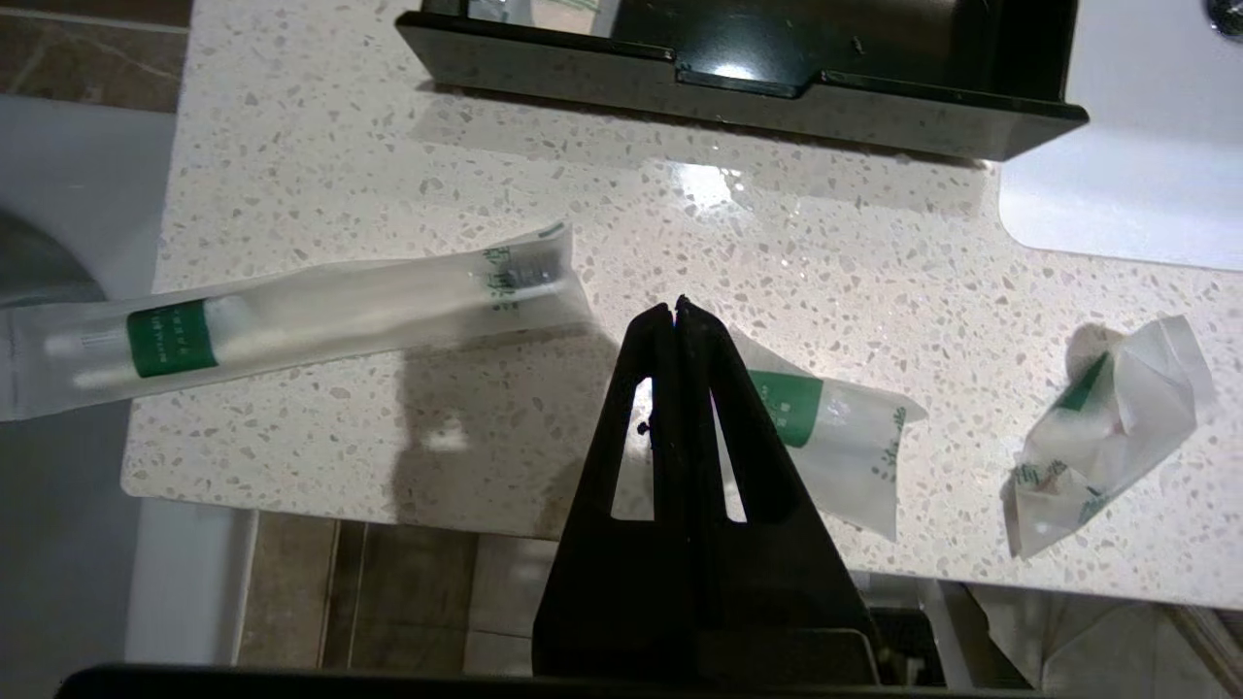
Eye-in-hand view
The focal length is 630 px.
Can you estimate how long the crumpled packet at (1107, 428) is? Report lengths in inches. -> 3.4
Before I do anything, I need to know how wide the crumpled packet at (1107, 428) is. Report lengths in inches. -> 1.6
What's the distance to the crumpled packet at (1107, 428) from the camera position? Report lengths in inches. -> 8.5
